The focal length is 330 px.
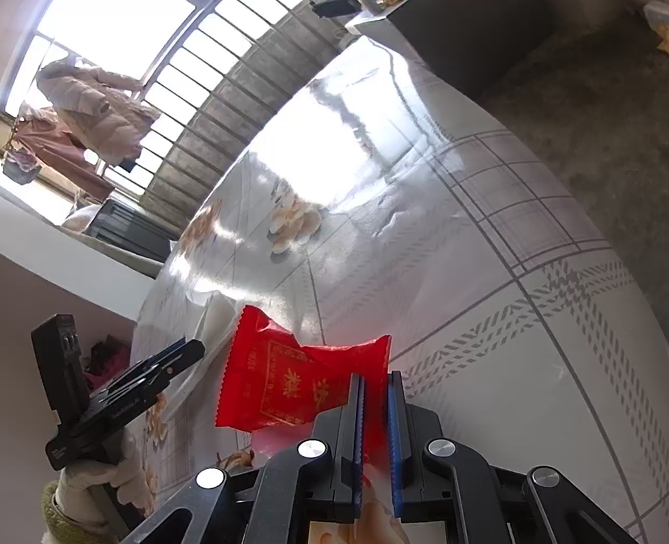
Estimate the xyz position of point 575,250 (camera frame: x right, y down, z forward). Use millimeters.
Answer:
(95, -11, 107)

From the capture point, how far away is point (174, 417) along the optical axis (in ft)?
0.990

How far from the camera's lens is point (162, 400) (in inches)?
13.70

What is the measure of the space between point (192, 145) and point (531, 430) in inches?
98.75

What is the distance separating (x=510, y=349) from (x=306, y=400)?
8.3 centimetres

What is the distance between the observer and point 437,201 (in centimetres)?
16.0

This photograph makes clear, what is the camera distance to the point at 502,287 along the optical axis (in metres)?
0.114

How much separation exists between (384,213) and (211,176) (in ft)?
8.032

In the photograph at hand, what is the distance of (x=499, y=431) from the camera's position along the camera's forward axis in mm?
90

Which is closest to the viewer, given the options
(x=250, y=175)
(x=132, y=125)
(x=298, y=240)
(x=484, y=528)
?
(x=484, y=528)

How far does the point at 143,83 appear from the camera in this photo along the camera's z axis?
1679 millimetres

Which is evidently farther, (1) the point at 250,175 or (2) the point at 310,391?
(1) the point at 250,175

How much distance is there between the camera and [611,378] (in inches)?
2.91

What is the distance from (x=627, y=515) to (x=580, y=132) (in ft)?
2.743

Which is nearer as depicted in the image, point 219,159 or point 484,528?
point 484,528

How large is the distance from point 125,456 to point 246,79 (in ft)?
7.414

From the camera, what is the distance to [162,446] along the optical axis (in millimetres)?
306

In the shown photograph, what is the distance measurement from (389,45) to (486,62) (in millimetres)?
306

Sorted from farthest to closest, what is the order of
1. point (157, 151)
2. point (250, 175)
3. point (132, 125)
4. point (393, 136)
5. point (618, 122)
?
point (157, 151)
point (132, 125)
point (618, 122)
point (250, 175)
point (393, 136)

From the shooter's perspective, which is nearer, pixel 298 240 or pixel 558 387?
pixel 558 387

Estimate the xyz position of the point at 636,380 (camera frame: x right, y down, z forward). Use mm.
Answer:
(97, 33, 69)

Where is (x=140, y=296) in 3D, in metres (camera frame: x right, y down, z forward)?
(-0.889, 0.086, 1.323)

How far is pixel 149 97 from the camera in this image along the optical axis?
1.776 meters
